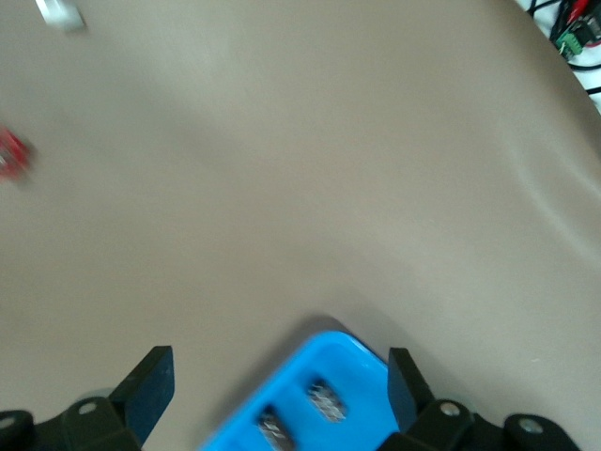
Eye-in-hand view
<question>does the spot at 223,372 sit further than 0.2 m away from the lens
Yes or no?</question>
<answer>Yes.</answer>
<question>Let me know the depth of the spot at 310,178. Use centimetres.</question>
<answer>41.8 cm.</answer>
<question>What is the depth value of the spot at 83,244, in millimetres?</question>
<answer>422 mm.</answer>
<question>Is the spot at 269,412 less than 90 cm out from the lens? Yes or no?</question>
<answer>Yes.</answer>
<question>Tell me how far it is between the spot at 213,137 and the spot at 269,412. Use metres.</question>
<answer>0.339 m.</answer>
